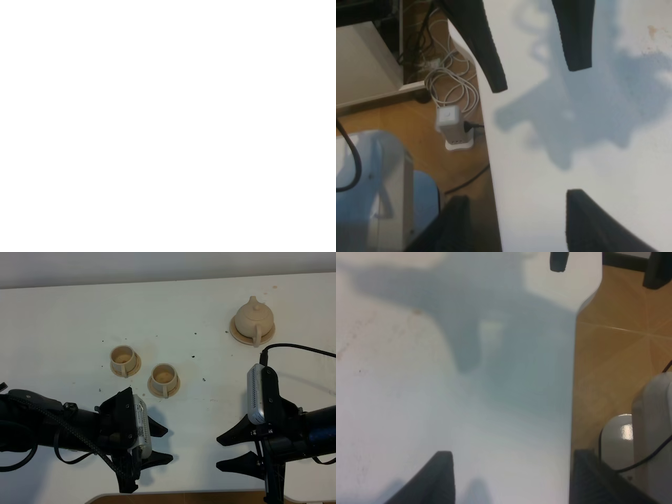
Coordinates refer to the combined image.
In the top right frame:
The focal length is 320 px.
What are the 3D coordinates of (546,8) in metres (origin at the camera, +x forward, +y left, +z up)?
(0.351, -0.048, 0.131)

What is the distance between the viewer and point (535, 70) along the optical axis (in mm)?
309

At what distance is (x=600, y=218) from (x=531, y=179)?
0.162 metres

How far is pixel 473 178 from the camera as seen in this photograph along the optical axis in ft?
3.679

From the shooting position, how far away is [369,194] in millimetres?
457

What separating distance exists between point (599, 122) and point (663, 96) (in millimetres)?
62

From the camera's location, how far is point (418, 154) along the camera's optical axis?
121.9cm

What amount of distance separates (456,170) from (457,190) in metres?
0.084

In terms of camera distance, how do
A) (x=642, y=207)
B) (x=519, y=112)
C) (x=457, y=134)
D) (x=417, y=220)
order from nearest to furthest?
(x=642, y=207)
(x=519, y=112)
(x=417, y=220)
(x=457, y=134)

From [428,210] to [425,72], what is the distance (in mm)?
946

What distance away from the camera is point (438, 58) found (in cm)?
143.8

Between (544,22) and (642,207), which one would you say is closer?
(642,207)

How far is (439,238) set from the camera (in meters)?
0.087

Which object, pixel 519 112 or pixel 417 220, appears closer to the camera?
pixel 519 112

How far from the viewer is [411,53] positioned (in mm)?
1469

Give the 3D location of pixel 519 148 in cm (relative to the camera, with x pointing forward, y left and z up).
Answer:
(26.9, -1.5, -1.7)

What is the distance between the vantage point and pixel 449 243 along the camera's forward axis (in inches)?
3.47
